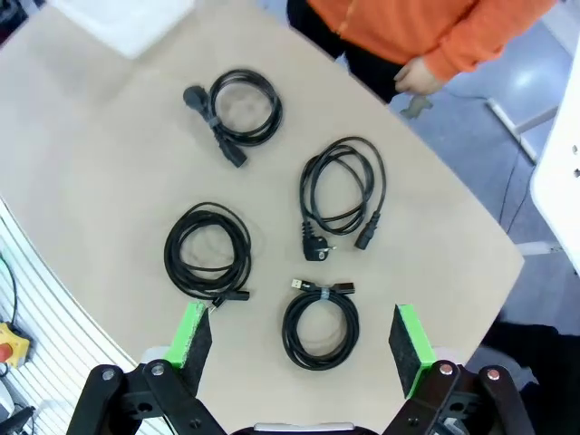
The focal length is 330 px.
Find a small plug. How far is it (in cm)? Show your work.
Position in the image: (367, 233)
Edge pixels: (358, 247), (379, 213)
Size in pixels = √((379 - 358)² + (247 - 213)²) = 40 px
Actual size ≈ 6.3 cm
Distance = focal length × actual size / size in pixels = 330 × 6.3 / 40 = 52.0 cm
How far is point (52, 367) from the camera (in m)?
0.545
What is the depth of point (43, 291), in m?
0.564
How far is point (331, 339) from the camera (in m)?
0.490
